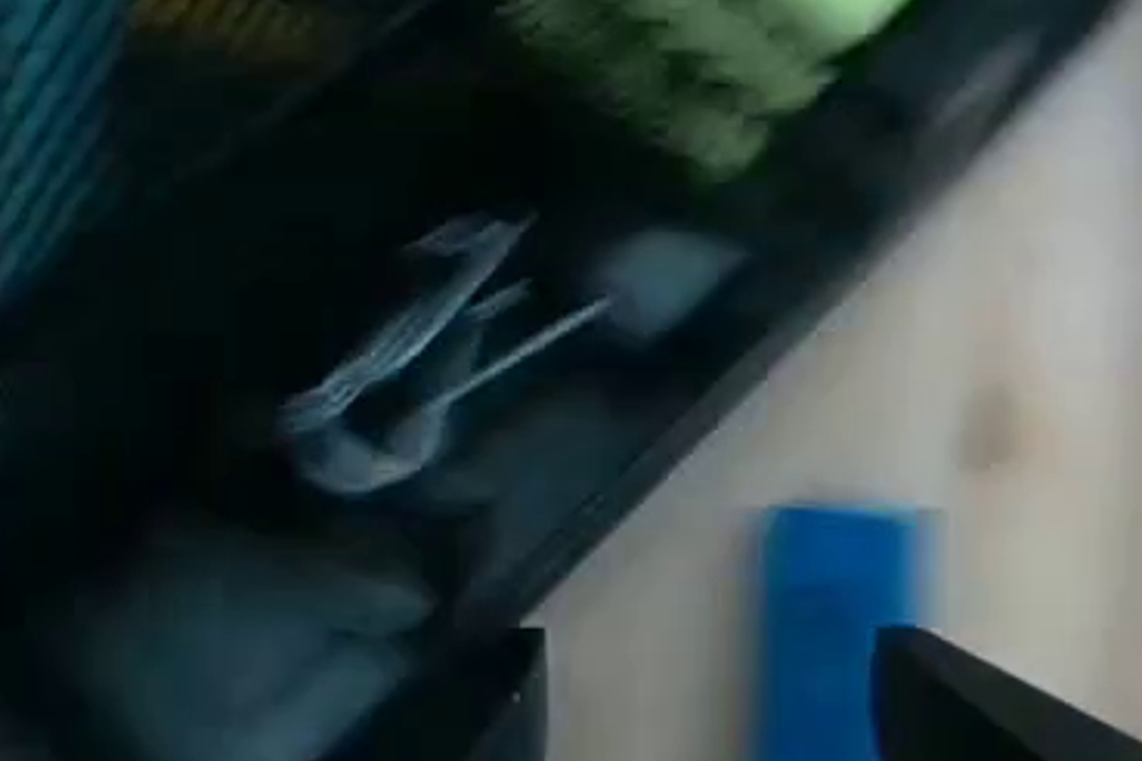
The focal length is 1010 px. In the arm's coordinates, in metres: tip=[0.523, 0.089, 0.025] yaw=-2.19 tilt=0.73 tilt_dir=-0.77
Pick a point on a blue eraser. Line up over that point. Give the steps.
Blue eraser: at (830, 694)
Spot straight below the gripper: (681, 709)
Gap right in the image: about 0.019 m
Gap up in the image: about 0.001 m
Image right, in the arm's axes = (cos(yaw), sin(yaw)) = (cos(-2.19), sin(-2.19)) = (-0.580, -0.814)
Image up, in the arm's axes = (-sin(yaw), cos(yaw)) = (0.814, -0.580)
Move = gap right * image right + gap up * image up = 0.019 * (-0.580, -0.814) + 0.001 * (0.814, -0.580) = (-0.010, -0.016) m
New position = tip + move = (0.523, 0.089) + (-0.010, -0.016) = (0.513, 0.073) m
Length of the move = sqrt((-0.010)^2 + (-0.016)^2) = 0.019 m
Lined up already (within 0.02 m)? 0.019 < 0.02, so yes
